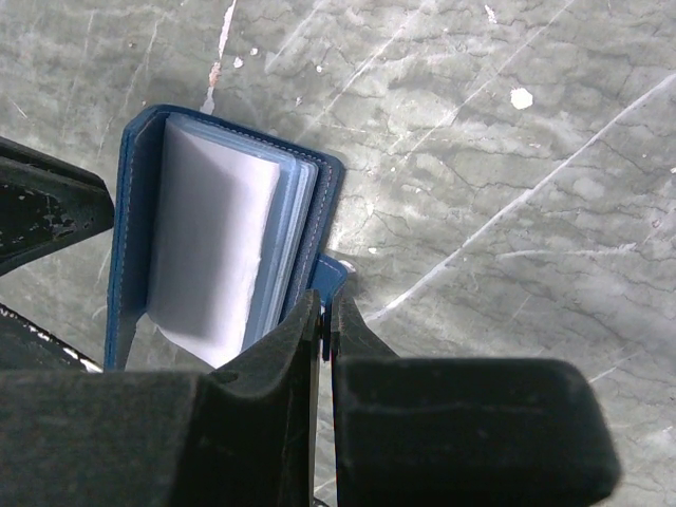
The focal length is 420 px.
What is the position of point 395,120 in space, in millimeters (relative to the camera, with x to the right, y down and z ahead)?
(19, -50, 159)

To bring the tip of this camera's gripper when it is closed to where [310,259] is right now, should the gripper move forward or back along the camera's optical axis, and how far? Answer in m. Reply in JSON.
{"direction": "forward", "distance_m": 0.027}

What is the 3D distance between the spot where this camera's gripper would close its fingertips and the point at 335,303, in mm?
15

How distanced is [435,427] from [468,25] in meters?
0.149

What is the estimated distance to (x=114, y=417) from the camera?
3.1 cm

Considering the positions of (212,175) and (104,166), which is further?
(104,166)

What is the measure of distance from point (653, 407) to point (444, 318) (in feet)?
0.285

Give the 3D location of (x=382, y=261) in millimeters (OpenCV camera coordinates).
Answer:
(16, 5, 177)

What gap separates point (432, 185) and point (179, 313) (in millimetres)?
127

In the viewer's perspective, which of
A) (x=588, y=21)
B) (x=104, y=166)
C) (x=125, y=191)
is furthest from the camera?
(x=104, y=166)

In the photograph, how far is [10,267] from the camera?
0.376 feet

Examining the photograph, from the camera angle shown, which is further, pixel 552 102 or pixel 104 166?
pixel 104 166

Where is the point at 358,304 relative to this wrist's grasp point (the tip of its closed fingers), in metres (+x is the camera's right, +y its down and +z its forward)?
(0.009, 0.007, 0.037)

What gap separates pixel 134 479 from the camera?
2.9 centimetres

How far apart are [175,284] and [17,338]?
16.2 cm

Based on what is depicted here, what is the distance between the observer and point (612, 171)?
14.3cm

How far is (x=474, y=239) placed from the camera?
16.3 cm

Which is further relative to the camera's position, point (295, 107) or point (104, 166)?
point (104, 166)

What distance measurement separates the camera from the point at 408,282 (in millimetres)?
177

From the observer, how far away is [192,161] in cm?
16.7

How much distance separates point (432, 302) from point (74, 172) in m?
0.139

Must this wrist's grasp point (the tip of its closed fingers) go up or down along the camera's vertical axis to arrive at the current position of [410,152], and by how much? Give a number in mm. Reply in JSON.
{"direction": "up", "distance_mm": 55}

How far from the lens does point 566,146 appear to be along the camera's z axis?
0.474ft

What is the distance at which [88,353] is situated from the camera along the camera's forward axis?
0.824ft

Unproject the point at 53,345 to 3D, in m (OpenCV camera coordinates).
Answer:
(-0.184, 0.060, 0.258)

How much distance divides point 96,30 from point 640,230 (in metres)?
0.239

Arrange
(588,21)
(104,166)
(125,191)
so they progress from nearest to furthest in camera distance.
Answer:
1. (588,21)
2. (125,191)
3. (104,166)
